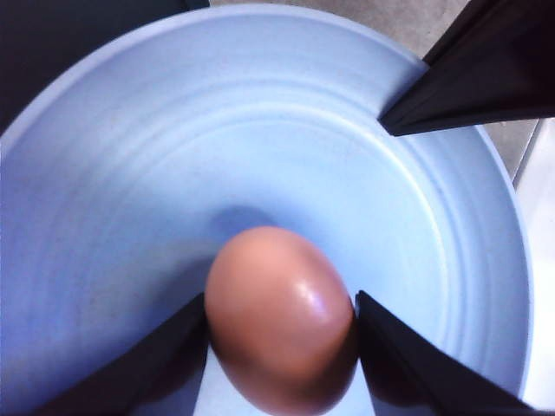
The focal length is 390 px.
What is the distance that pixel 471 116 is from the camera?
0.117 m

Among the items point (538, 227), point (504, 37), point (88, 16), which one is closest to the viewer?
point (504, 37)

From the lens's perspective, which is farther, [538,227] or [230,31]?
[538,227]

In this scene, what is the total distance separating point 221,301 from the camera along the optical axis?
106 millimetres

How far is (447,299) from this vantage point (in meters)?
0.161

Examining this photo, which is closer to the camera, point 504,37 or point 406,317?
point 504,37

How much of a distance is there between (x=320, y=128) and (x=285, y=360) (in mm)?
81

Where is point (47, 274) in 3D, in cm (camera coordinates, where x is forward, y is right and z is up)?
(10.6, -6.5, -1.8)

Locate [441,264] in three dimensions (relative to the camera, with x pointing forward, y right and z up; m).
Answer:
(0.162, 0.063, -0.023)

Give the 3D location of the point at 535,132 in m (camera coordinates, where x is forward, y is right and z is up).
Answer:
(0.285, 0.177, 0.054)

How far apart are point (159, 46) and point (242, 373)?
0.088 meters

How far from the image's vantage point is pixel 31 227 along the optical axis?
101mm

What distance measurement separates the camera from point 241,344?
0.102m

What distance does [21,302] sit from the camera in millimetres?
100

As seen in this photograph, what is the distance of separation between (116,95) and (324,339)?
8.4cm

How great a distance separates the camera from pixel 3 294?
96mm

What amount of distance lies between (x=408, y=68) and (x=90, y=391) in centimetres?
12.2

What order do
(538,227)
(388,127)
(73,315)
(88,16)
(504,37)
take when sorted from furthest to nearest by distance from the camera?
(538,227) → (88,16) → (388,127) → (73,315) → (504,37)

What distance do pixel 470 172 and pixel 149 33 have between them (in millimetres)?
120

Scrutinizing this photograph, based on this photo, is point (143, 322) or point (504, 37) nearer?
point (504, 37)

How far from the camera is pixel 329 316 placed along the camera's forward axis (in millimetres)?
105

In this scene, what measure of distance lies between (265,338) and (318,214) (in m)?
0.061

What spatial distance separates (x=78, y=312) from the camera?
11.4 centimetres
